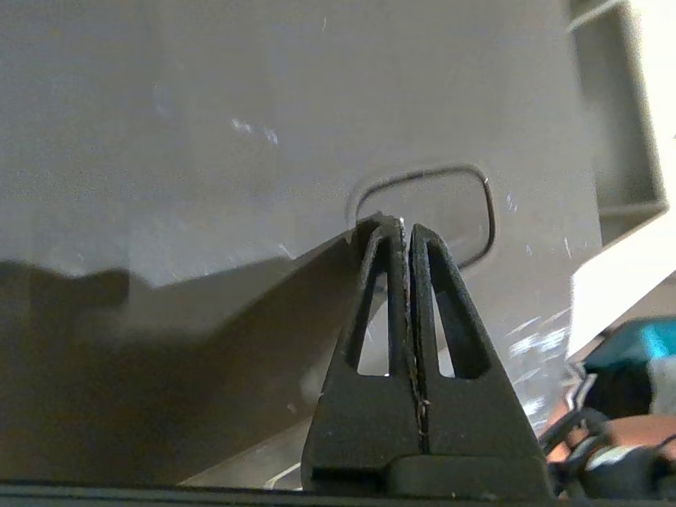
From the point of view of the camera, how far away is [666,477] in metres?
0.367

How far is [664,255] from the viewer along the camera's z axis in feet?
2.135

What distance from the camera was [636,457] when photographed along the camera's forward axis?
39.4 centimetres

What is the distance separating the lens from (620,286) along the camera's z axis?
0.573 metres

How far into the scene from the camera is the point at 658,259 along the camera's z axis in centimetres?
63.9
